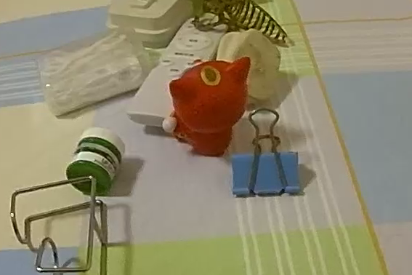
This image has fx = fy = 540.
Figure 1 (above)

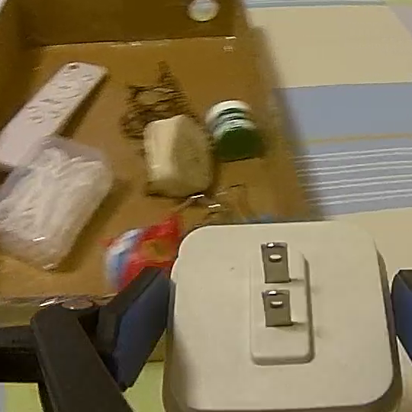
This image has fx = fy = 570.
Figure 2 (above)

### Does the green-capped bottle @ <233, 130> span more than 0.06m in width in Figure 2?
no

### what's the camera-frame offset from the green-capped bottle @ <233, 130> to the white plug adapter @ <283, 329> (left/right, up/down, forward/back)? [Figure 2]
0.034m to the right, then 0.050m down, then 0.267m back

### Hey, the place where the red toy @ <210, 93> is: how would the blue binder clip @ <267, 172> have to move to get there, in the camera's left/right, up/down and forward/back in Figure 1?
0.034m to the left, then 0.045m up, then 0.018m back

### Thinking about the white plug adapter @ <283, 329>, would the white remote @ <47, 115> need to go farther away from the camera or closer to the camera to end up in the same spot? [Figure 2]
closer

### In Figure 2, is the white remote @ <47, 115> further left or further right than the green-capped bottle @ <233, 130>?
left

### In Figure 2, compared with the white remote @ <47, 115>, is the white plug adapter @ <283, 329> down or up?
down

